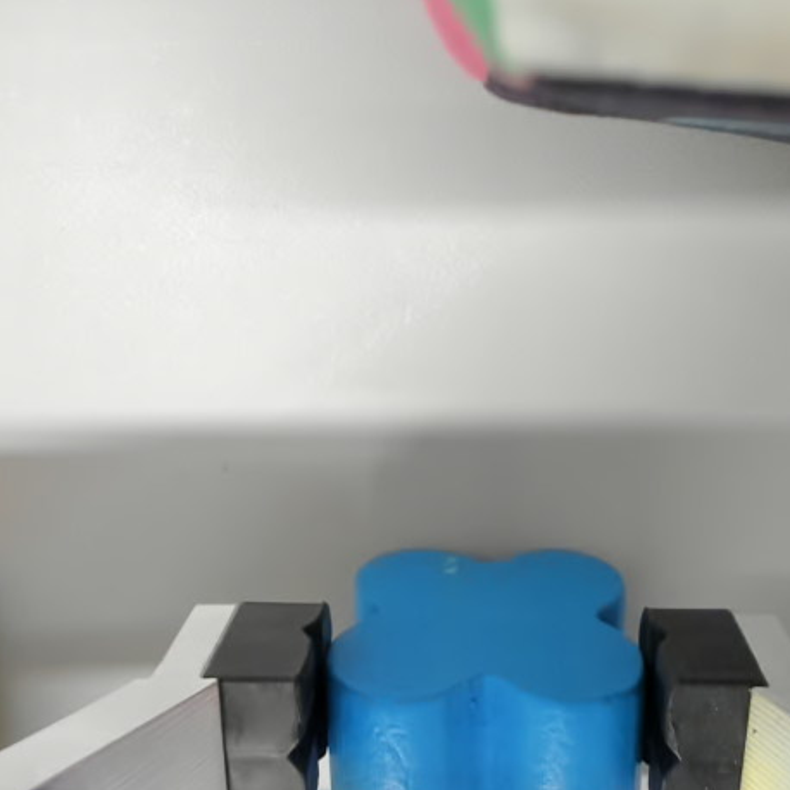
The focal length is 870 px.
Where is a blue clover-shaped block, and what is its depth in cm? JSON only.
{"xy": [485, 678], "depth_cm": 9.7}
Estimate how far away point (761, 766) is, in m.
0.093
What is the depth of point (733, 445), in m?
0.124
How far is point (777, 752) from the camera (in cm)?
9.1
